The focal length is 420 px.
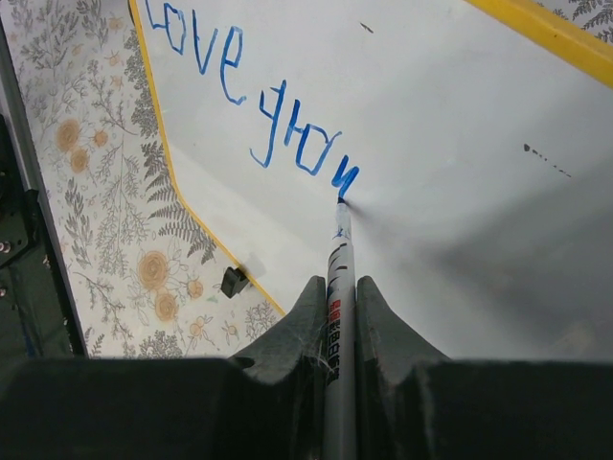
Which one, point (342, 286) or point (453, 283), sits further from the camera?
point (453, 283)

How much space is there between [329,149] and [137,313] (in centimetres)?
34.2

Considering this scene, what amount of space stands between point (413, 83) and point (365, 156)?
0.040 metres

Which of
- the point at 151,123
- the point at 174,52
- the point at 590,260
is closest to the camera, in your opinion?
the point at 590,260

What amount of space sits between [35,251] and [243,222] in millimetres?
348

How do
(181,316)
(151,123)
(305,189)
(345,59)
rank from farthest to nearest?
(151,123) → (181,316) → (305,189) → (345,59)

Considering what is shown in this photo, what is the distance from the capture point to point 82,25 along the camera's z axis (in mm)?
534

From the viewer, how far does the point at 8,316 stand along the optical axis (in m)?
0.515

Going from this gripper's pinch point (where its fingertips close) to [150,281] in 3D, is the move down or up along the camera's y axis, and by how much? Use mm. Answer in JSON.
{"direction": "down", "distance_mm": 33}

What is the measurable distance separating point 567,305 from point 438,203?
0.052 m

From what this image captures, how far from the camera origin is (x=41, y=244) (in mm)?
511

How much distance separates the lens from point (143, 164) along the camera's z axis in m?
0.462

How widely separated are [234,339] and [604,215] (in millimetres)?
339

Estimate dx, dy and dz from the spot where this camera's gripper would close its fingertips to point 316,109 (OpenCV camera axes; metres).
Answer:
(-0.009, -0.069, 0.023)

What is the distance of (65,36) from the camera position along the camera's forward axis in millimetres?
545

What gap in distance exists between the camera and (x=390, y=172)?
6.06 inches

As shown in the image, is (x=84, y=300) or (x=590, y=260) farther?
(x=84, y=300)

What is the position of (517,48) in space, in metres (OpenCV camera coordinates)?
(0.052, -0.044, 0.096)

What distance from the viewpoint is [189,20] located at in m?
0.216

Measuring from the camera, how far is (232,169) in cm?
26.8

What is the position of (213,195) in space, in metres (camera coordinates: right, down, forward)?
(-0.069, -0.025, 0.320)

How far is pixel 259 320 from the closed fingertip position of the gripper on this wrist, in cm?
24.5

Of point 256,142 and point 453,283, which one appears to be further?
point 256,142

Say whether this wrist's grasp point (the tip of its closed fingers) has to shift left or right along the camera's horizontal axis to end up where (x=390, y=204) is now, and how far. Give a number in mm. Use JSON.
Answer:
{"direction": "right", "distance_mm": 20}

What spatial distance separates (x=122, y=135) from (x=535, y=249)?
1.534ft

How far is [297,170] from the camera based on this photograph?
208 mm

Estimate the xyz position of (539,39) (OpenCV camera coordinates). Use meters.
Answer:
(0.054, -0.044, 0.092)
